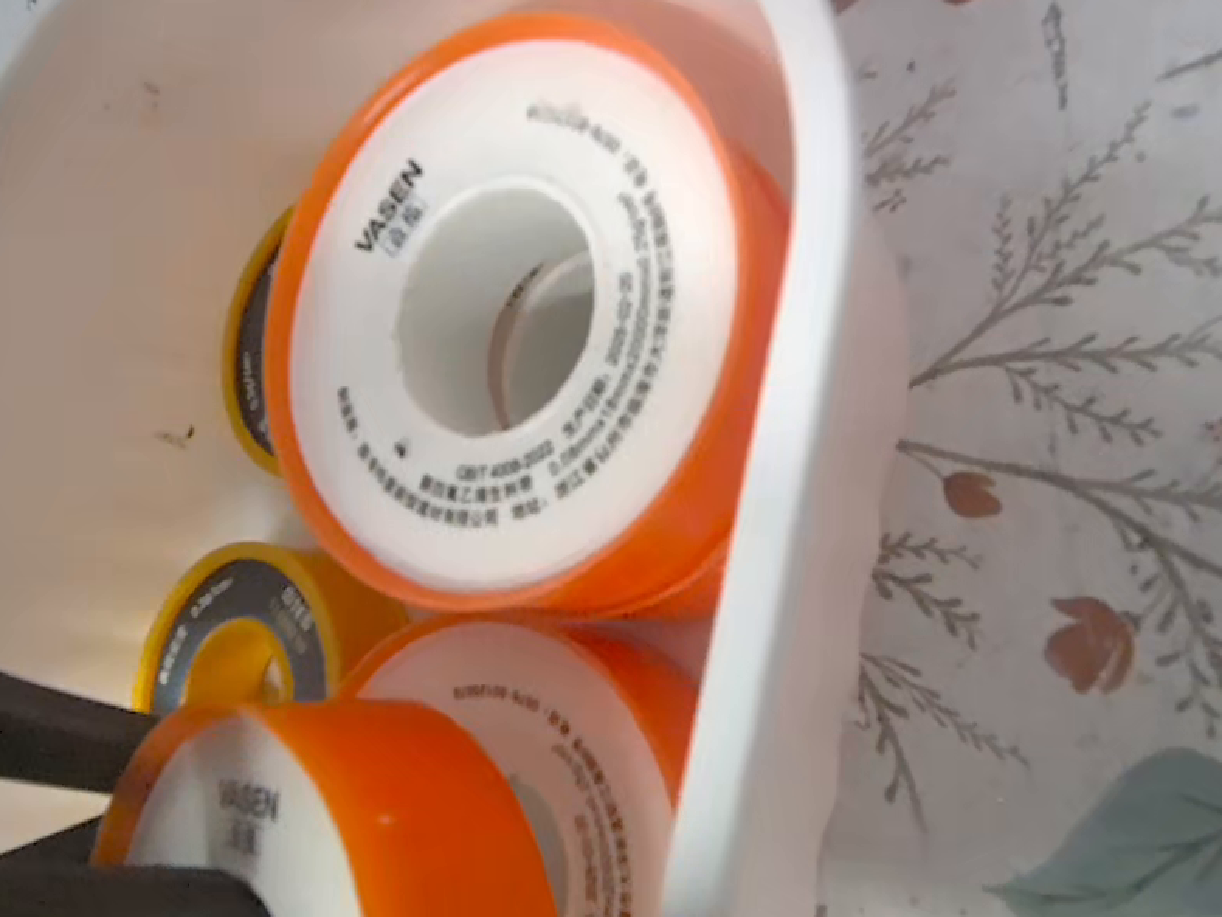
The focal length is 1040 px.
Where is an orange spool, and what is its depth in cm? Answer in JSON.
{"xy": [540, 95], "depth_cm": 13.3}
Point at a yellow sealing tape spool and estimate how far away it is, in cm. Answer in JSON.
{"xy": [272, 618], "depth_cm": 18.3}
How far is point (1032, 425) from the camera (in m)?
0.15
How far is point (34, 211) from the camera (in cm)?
18.0
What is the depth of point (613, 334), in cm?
12.3
